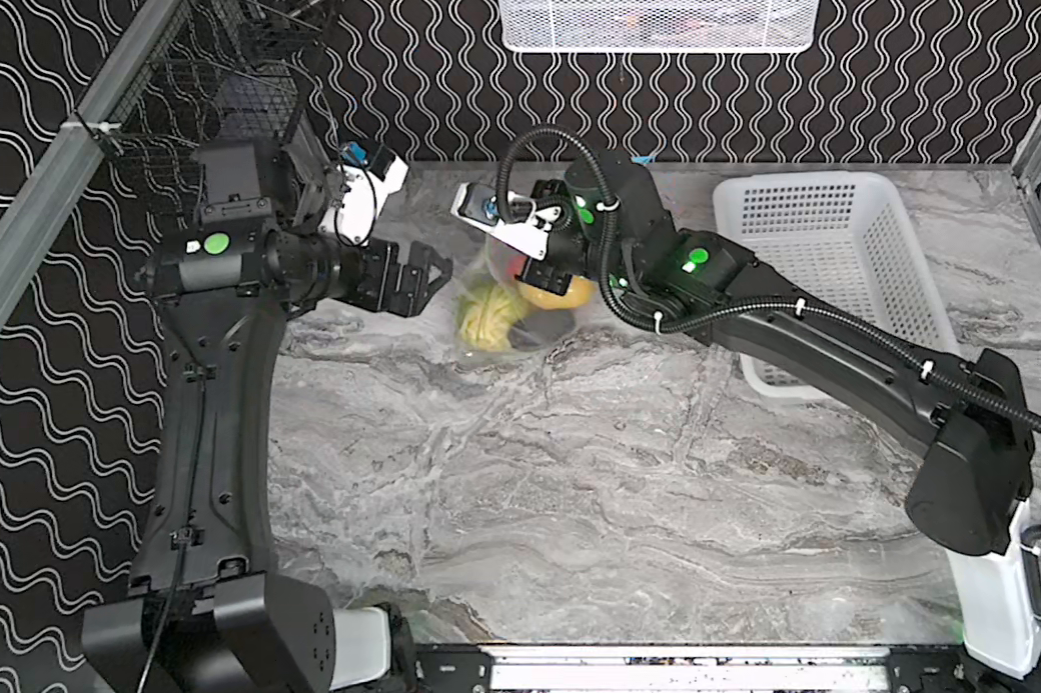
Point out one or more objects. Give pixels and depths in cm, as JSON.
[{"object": "aluminium left side bar", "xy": [43, 188], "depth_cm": 66.6}]
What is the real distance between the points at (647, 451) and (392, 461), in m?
0.313
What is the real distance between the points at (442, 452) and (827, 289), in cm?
57.0
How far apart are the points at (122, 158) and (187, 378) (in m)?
0.410
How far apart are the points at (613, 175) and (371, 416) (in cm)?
55.8
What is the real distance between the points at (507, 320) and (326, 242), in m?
0.339
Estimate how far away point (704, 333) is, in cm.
57.3
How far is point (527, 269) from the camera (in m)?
0.679
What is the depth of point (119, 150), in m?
0.738
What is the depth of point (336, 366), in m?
1.001
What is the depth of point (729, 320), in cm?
56.2
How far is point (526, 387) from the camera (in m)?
0.982
